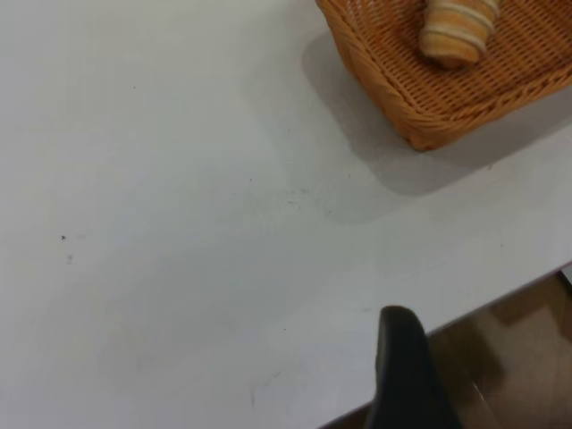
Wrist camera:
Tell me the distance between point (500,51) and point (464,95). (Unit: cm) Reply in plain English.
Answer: Going straight from point (500,51) to point (464,95) covers 6.4 centimeters.
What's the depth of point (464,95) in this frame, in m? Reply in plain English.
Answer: Point (464,95) appears at a camera distance of 0.500 meters.
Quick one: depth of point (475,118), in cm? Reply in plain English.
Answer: In camera coordinates, point (475,118) has a depth of 40.4 centimeters.
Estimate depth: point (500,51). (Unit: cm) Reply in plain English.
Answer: The z-distance from the camera to point (500,51) is 51.9 centimeters.
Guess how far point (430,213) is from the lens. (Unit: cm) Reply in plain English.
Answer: The distance from the camera to point (430,213) is 45.2 centimeters.
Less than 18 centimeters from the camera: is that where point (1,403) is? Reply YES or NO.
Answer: NO
